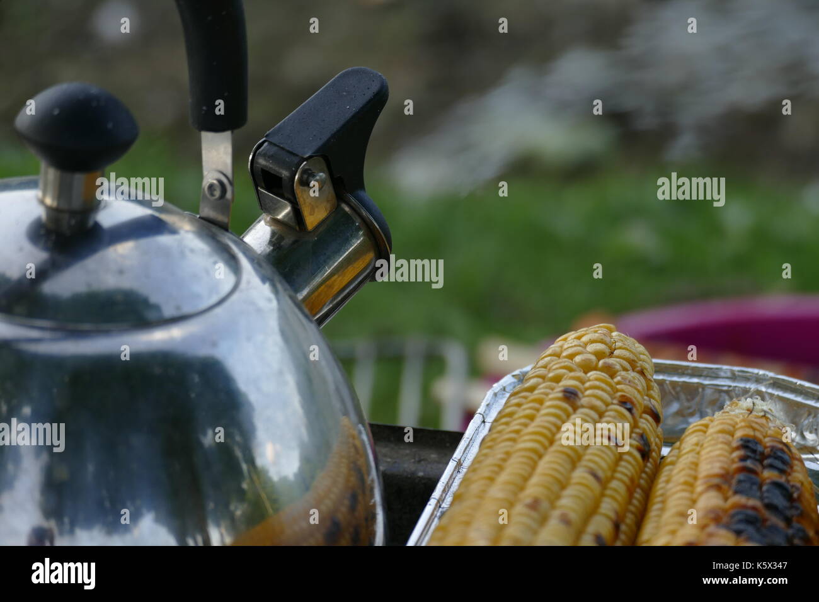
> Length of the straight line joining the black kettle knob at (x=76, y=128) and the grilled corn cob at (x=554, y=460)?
7.5 inches
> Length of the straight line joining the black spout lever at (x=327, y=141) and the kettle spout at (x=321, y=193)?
0.7 inches
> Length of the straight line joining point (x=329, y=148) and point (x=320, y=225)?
1.1 inches
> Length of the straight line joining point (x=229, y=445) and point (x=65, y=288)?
2.6 inches
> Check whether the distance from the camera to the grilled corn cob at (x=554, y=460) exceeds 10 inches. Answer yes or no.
yes
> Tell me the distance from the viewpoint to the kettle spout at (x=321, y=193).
20.1 inches
